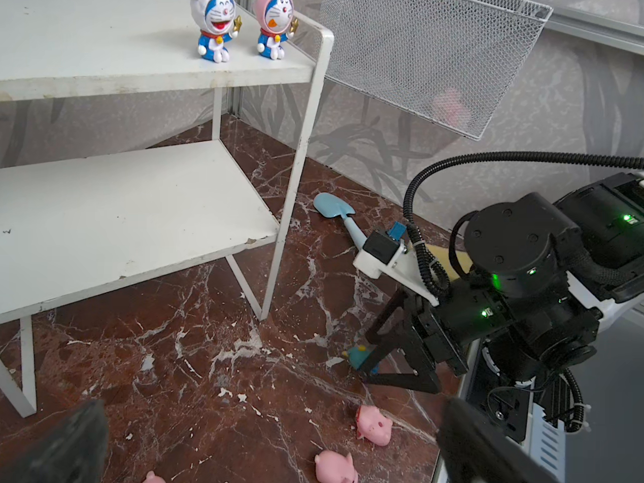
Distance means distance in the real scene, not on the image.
direct distance pixel x=168, y=83–pixel x=383, y=27 - 55.5cm.
lens-to-pixel x=383, y=27 distance - 64.0cm.
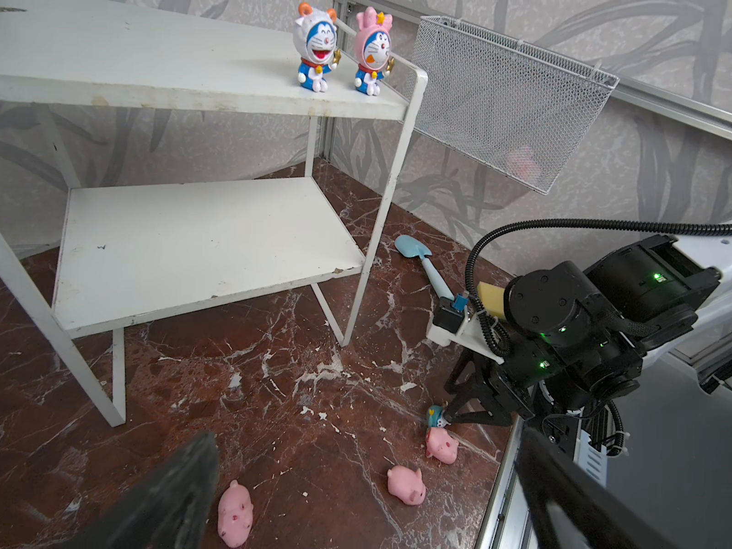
direct distance pixel x=355, y=403–pixel x=216, y=40 - 40.8cm.
lens-to-pixel x=26, y=402 distance - 34.7cm.
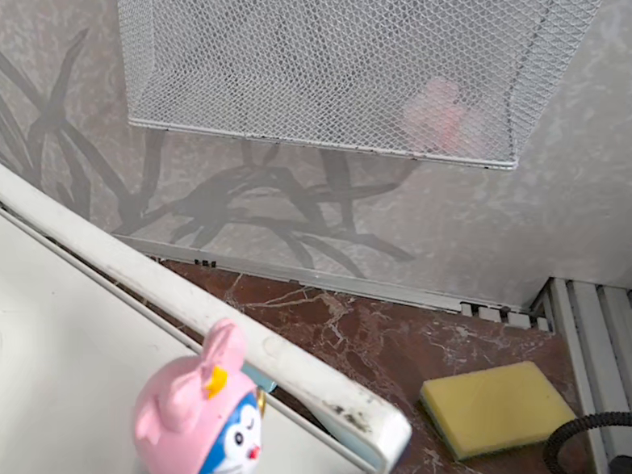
direct distance pixel x=479, y=174–pixel x=469, y=423 - 25.0cm.
lens-to-pixel x=508, y=350 distance - 65.7cm.
